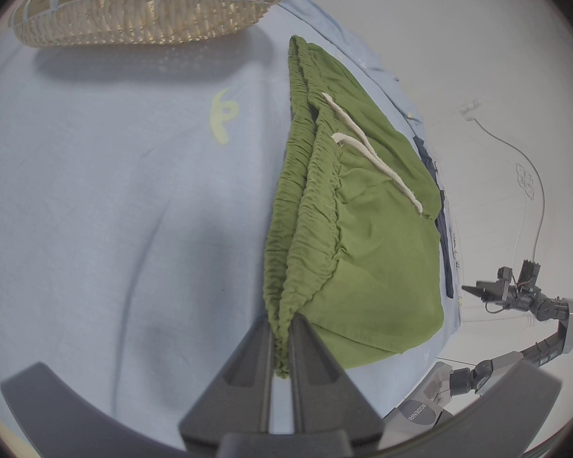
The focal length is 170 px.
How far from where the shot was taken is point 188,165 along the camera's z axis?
0.281 ft

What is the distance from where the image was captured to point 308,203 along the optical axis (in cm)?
9.6

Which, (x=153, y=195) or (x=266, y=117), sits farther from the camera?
(x=266, y=117)

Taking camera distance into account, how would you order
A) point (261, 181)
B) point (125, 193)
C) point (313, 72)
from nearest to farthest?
point (125, 193) → point (261, 181) → point (313, 72)

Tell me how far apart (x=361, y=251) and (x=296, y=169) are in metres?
0.072

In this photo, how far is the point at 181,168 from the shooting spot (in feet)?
0.272

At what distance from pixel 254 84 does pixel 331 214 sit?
0.139 m

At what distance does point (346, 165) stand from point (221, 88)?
0.119m

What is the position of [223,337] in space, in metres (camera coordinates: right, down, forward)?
(-0.032, 0.055, 0.076)

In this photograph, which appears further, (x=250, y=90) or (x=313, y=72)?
(x=313, y=72)

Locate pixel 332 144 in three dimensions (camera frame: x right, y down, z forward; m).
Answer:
(0.037, -0.066, 0.126)

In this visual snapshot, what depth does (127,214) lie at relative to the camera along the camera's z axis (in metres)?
0.063

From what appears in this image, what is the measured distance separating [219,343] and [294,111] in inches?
7.03

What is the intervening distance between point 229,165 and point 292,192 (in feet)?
0.140

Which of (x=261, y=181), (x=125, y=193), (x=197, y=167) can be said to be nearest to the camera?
(x=125, y=193)

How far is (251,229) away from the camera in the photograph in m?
0.101

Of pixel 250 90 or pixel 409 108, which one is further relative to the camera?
pixel 409 108

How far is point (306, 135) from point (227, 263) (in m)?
0.109

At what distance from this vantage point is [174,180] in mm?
80

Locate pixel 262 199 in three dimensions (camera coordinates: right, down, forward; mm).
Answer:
(-15, -19, 110)

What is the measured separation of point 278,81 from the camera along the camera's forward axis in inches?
6.02

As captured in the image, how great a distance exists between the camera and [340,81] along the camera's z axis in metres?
0.178

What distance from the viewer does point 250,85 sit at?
0.419ft
